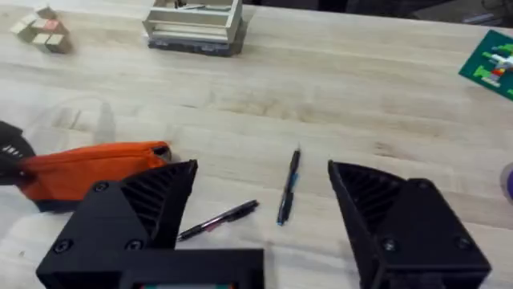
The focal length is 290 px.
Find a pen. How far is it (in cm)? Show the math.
Pixel: (287, 197)
Edge pixels: (281, 224), (298, 148)
Span in pixels = sqrt((298 - 281)^2 + (224 - 148)^2) = 78 px
Actual span: about 13.4 cm
Distance from the camera = focal length * actual span / span in pixels = 290 * 13.4 / 78 = 49.8 cm
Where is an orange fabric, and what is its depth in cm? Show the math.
Pixel: (66, 171)
Edge pixels: (27, 184), (161, 158)
Span in pixels = sqrt((161 - 27)^2 + (184 - 158)^2) = 136 px
Actual span: about 19.9 cm
Distance from the camera = focal length * actual span / span in pixels = 290 * 19.9 / 136 = 42.4 cm
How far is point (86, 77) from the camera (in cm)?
62.4
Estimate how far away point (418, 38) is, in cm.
63.5
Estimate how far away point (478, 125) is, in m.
0.52
